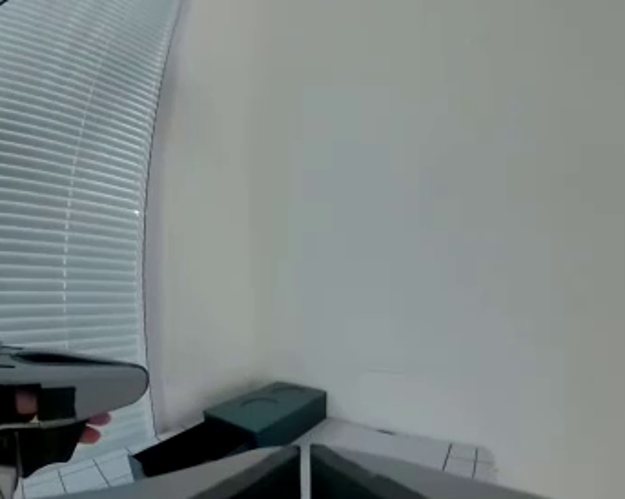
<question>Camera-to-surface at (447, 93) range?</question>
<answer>52.0 centimeters or so.</answer>
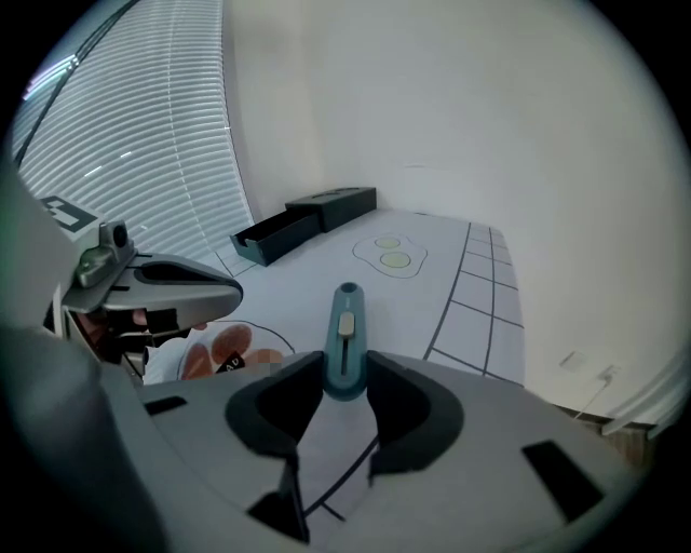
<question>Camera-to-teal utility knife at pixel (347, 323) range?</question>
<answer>12.6 centimeters or so.</answer>
